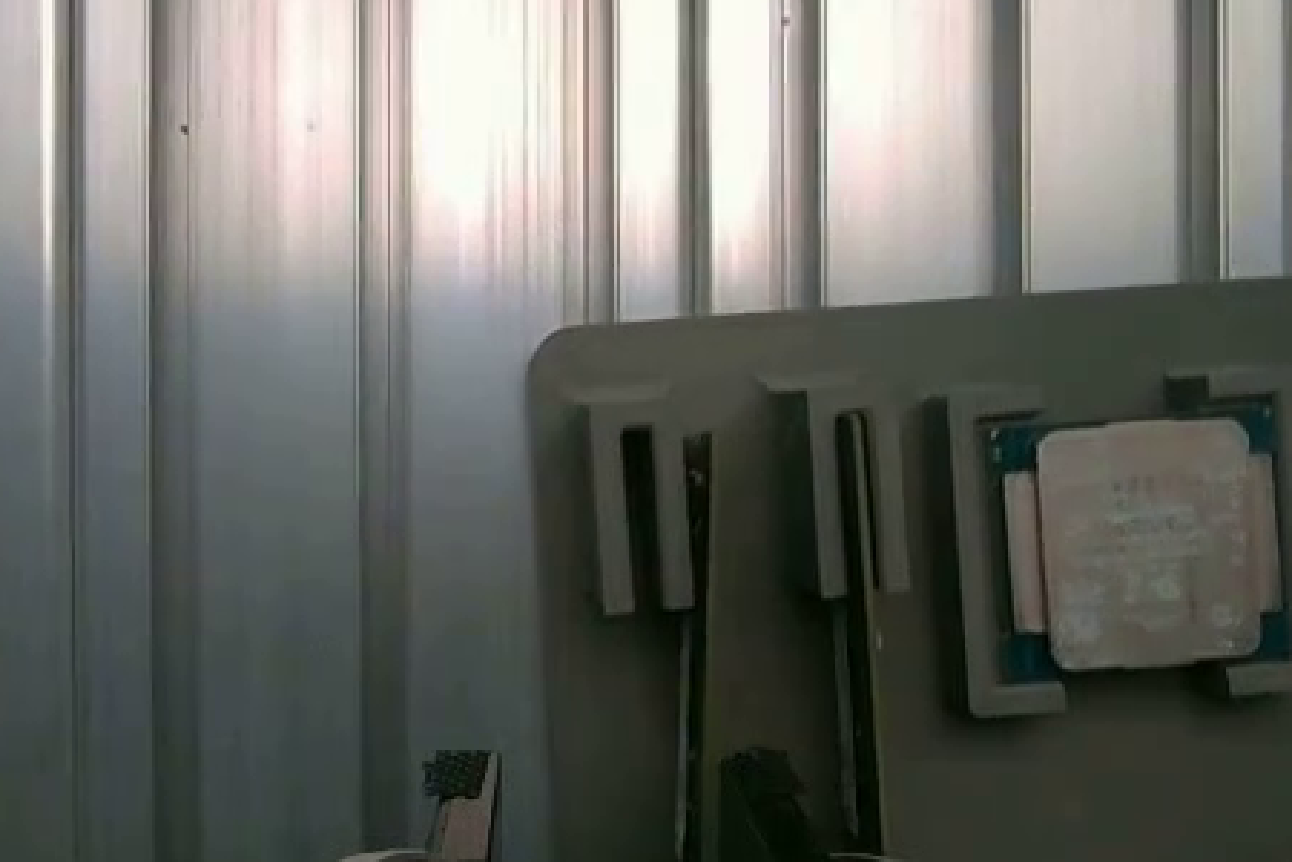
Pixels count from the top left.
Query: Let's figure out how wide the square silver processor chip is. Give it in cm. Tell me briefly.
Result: 3.9 cm wide.
